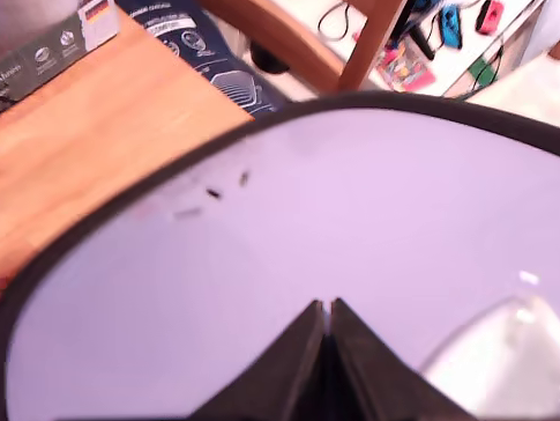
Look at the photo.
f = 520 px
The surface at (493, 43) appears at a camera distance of 117 cm.
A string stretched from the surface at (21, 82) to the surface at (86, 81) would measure 6 cm.
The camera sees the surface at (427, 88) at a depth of 106 cm.
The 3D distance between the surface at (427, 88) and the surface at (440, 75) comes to 5 cm.
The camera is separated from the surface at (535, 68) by 101 cm.
